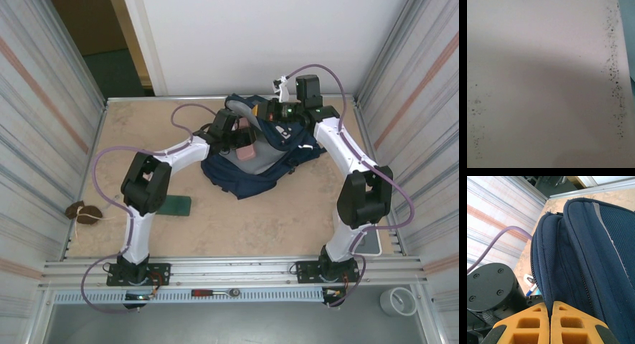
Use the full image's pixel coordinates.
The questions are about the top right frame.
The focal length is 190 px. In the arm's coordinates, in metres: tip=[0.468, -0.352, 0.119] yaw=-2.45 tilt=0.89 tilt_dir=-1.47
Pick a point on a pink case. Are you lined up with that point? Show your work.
Pink case: at (534, 74)
Spot straight below the gripper: (558, 162)
Error right in the image ≈ -0.027 m
Error up in the image ≈ 0.033 m
Image right, in the arm's axes = (cos(yaw), sin(yaw)) = (cos(-2.45), sin(-2.45)) = (-0.770, -0.638)
Image up, in the arm's axes = (-sin(yaw), cos(yaw)) = (0.638, -0.770)
Move = error right × image right + error up × image up = -0.027 × (-0.770, -0.638) + 0.033 × (0.638, -0.770) = (0.042, -0.008) m
Goal = tip + move = (0.468, -0.352) + (0.042, -0.008) = (0.510, -0.360) m
Distance to move = √(0.042² + (-0.008)²) = 0.043 m
Lined up (within 0.02 m)? 0.043 ≥ 0.02, so no
